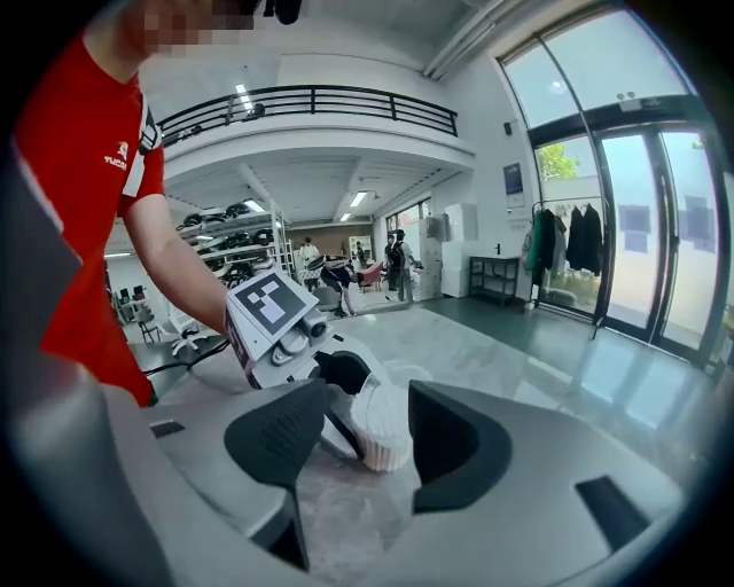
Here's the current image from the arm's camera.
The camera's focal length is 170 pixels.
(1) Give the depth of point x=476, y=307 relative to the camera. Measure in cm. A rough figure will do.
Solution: The depth is 201 centimetres.
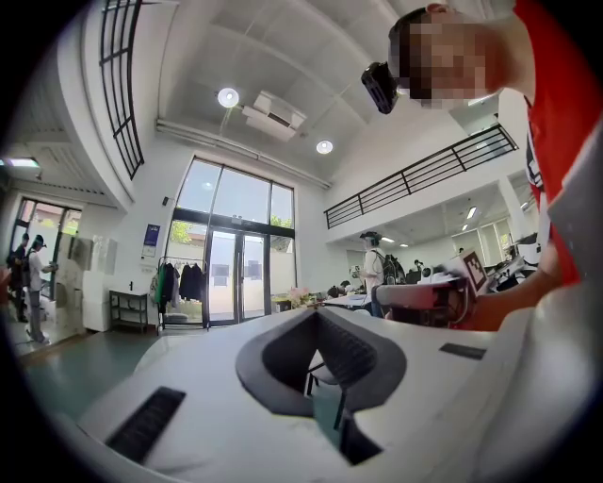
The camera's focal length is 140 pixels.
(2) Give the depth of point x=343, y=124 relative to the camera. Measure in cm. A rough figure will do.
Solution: The depth is 349 centimetres.
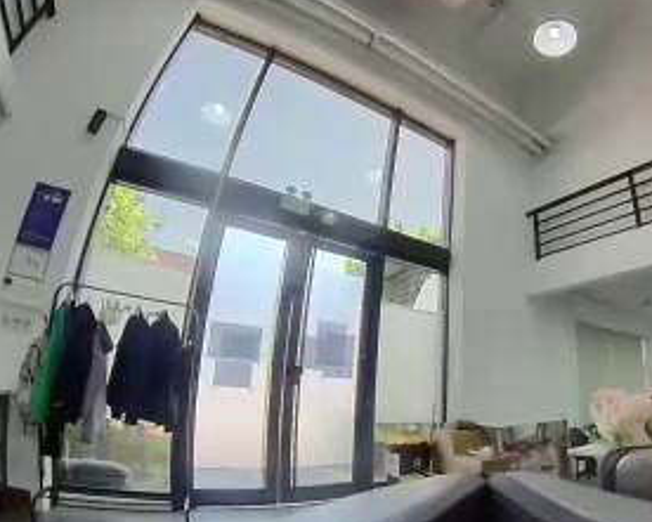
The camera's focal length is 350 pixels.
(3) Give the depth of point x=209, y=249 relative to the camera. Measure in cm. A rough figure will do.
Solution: The depth is 283 centimetres.
